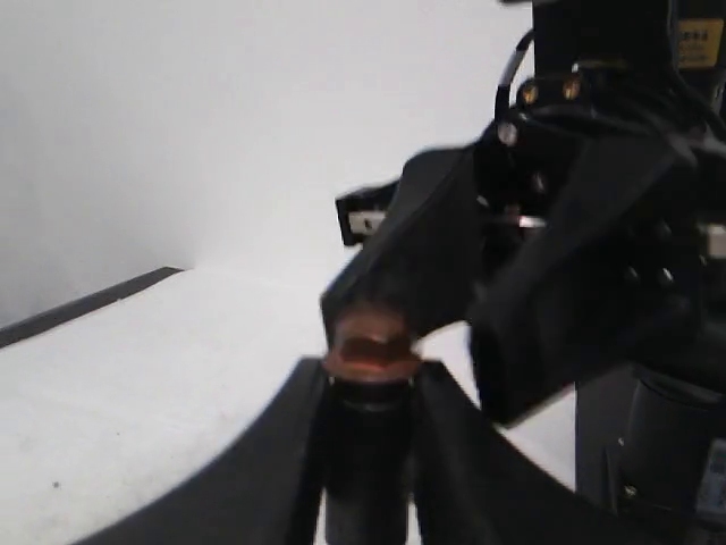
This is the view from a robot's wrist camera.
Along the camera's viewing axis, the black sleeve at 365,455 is 104 mm out.
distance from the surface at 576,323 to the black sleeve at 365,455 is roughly 48 mm
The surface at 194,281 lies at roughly 865 mm from the camera.
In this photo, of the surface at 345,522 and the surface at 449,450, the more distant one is the surface at 345,522.
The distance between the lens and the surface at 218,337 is 671 mm.
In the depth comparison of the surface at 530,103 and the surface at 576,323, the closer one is the surface at 576,323.
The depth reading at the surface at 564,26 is 183 mm.
